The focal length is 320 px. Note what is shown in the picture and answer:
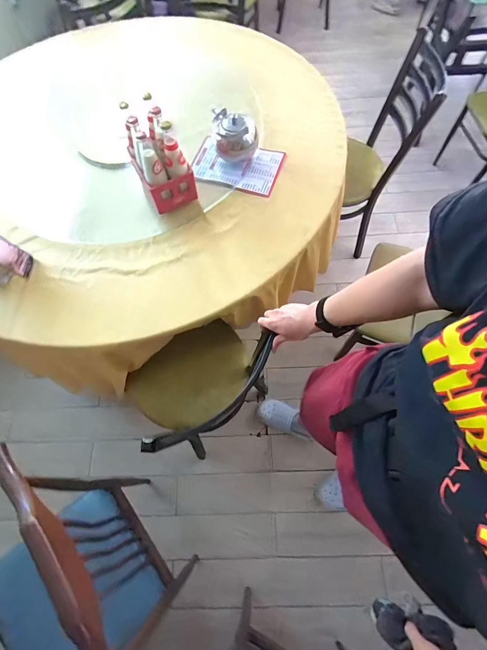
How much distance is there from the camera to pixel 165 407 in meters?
1.124

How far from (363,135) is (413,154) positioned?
448 millimetres

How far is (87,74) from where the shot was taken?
1.469 metres

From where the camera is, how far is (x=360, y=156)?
139.7cm

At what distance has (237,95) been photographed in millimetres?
1157

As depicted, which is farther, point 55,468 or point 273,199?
point 55,468

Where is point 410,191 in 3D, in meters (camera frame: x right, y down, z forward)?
(1.041, -0.833, 2.033)

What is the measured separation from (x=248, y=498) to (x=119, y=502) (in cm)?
55.5

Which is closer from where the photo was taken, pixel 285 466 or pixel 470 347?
pixel 470 347

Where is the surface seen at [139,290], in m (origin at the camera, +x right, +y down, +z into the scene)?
(-0.286, -0.095, 0.889)

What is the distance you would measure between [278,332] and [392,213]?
1.666 metres

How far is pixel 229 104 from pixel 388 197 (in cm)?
125.6

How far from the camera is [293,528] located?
1.299m

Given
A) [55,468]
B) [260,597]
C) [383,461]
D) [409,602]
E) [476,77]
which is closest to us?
[383,461]

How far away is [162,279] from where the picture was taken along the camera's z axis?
2.956 feet

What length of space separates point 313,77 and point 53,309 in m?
1.235

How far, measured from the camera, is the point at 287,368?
61.95 inches

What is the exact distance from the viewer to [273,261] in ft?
3.129

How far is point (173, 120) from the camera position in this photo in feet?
4.149

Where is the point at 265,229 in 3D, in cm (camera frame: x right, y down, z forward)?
(6.7, -29.3, 99.7)

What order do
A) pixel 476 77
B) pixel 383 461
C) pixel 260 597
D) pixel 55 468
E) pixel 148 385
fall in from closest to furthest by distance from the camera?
pixel 383 461 → pixel 148 385 → pixel 260 597 → pixel 55 468 → pixel 476 77

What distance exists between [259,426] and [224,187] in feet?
3.321

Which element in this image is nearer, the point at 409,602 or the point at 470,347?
the point at 470,347
